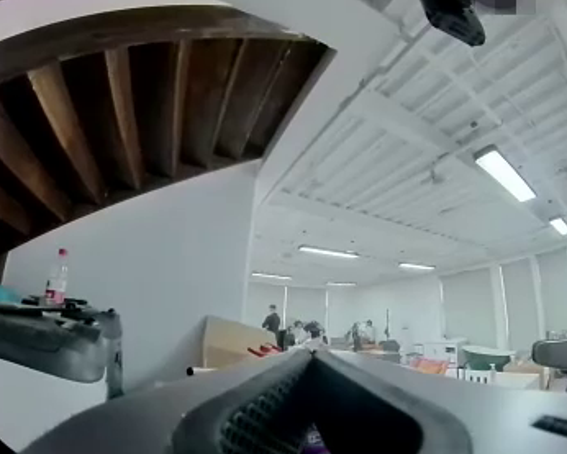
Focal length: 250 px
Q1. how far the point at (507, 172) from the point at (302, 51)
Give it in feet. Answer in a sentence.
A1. The straight-line distance between the point at (507, 172) and the point at (302, 51) is 5.9ft.

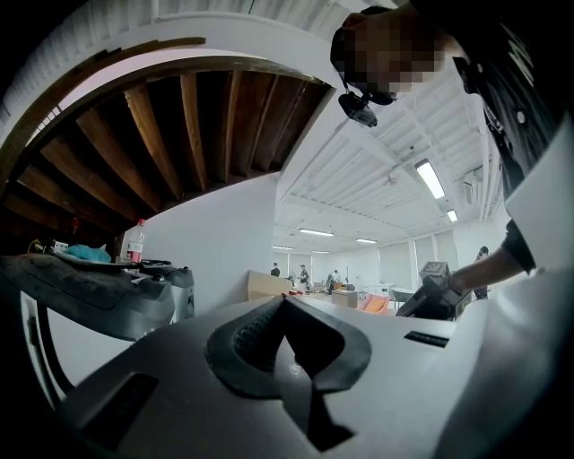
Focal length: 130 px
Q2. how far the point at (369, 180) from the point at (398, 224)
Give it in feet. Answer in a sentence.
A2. The straight-line distance between the point at (369, 180) and the point at (398, 224) is 9.2ft.

